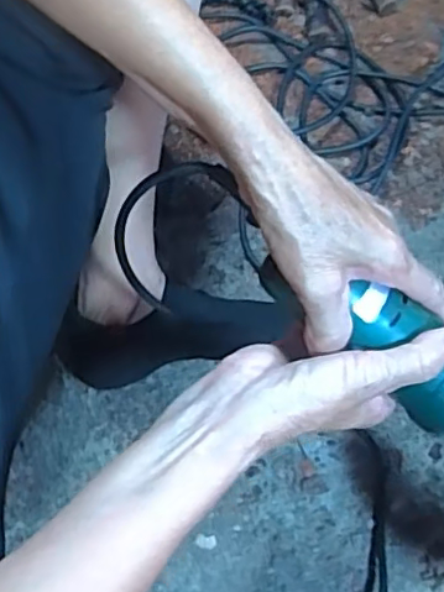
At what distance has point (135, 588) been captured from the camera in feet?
1.08

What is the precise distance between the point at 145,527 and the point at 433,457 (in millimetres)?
347

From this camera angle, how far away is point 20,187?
0.41 m

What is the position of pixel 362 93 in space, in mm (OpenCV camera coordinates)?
(143, -207, 715)

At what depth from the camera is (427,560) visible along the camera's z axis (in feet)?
1.92

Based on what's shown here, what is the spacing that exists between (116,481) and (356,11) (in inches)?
23.45

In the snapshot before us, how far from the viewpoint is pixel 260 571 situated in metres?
0.59

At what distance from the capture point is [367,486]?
0.61 m

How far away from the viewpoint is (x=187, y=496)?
0.35m

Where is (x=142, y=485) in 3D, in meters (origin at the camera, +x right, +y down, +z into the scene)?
(-0.038, 0.090, 0.349)

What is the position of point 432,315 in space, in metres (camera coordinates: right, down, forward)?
(0.117, 0.010, 0.403)

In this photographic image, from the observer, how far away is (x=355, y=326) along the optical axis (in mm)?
389

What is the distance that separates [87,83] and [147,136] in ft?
0.27

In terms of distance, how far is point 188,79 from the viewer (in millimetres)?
327

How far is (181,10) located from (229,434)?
20.6 centimetres

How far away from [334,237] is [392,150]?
37.8cm

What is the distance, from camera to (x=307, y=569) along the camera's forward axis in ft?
1.92
